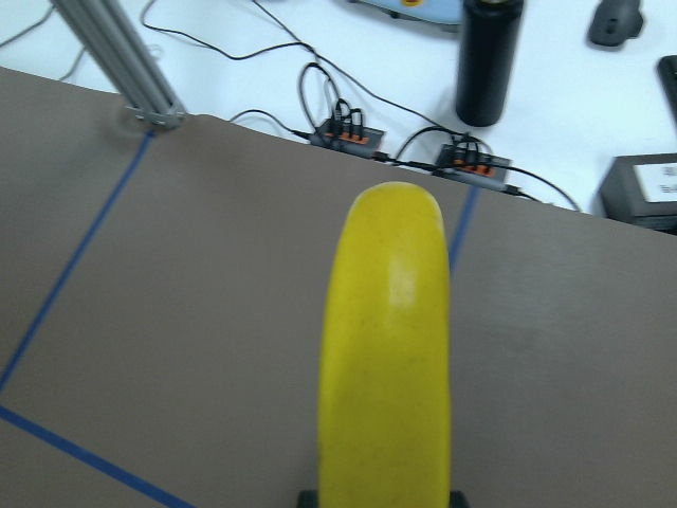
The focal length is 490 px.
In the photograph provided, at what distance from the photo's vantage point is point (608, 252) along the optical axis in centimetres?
47.5

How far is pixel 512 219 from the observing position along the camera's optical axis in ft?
1.65

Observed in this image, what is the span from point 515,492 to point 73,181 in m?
0.59

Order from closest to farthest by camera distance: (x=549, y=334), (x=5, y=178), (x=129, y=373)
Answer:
(x=549, y=334)
(x=129, y=373)
(x=5, y=178)

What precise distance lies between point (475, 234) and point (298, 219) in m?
0.19

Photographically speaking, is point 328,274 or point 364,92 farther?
point 364,92

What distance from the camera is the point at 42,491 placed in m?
0.45

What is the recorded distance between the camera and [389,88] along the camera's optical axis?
0.73 meters

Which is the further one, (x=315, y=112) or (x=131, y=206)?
(x=315, y=112)

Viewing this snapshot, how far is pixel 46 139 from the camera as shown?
647mm

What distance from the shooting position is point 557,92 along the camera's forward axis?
68.3 cm

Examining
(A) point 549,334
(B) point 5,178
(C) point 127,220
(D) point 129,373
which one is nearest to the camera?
(A) point 549,334

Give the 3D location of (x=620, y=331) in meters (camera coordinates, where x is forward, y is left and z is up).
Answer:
(0.443, -0.256, -0.072)

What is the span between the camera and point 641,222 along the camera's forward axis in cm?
53.2

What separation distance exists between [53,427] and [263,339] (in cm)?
22.2

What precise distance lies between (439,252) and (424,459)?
5.9 centimetres

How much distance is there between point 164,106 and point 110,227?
0.16 m

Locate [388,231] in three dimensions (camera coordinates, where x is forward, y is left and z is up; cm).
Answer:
(14.6, -1.5, 0.6)

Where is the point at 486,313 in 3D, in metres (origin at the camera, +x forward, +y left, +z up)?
(0.467, -0.141, -0.059)

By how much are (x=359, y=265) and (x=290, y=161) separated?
0.45 meters

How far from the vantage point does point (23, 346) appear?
1.703 ft

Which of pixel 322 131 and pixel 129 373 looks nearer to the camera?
pixel 129 373

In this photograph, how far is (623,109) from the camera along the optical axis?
0.66m
